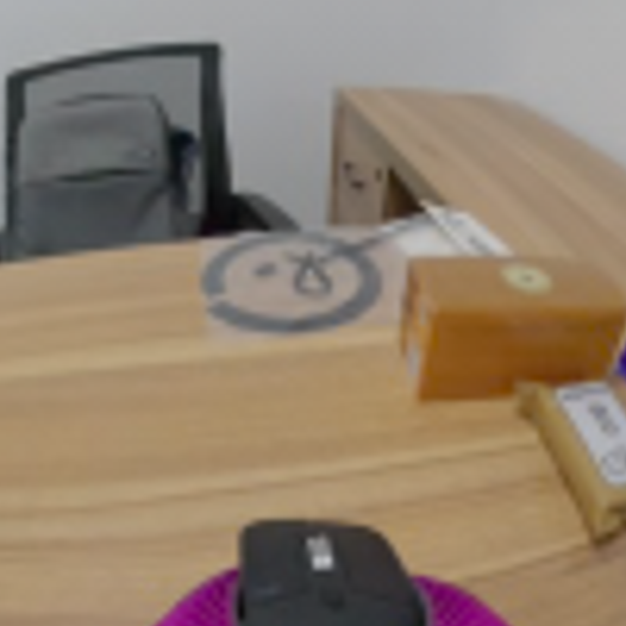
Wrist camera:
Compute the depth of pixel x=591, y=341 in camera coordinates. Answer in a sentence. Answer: From the look of it, pixel x=591, y=341 is 13.9 inches from the camera.
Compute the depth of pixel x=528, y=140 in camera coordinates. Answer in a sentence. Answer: From the look of it, pixel x=528, y=140 is 37.9 inches from the camera.
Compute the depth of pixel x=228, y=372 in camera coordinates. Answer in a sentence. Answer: From the look of it, pixel x=228, y=372 is 15.3 inches from the camera.
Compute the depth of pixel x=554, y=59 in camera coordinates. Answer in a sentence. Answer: From the look of it, pixel x=554, y=59 is 43.2 inches from the camera.
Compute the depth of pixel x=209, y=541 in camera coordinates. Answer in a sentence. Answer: From the look of it, pixel x=209, y=541 is 10.8 inches from the camera.
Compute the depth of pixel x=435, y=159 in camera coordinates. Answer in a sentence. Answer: From the look of it, pixel x=435, y=159 is 31.4 inches from the camera.
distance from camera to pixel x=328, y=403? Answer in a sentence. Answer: In this image, the depth of pixel x=328, y=403 is roughly 14.4 inches.
